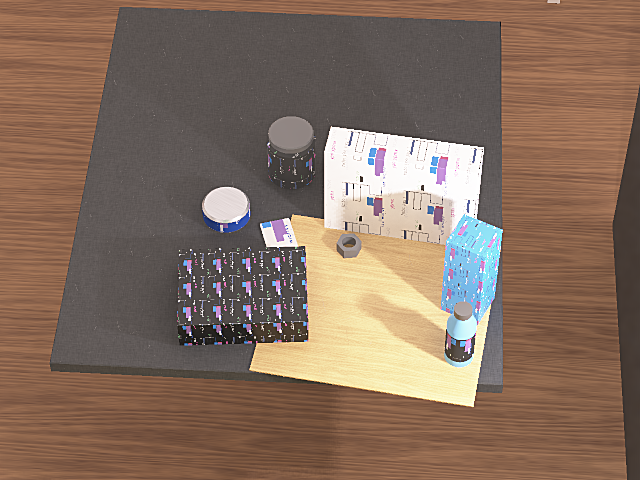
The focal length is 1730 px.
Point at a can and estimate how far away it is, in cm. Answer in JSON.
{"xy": [226, 209], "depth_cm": 306.6}
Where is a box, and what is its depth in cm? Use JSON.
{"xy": [471, 266], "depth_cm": 283.3}
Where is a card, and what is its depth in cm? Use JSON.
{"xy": [278, 233], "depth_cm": 307.2}
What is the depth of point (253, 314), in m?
2.89
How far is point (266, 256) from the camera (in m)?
2.97
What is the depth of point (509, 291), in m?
3.77
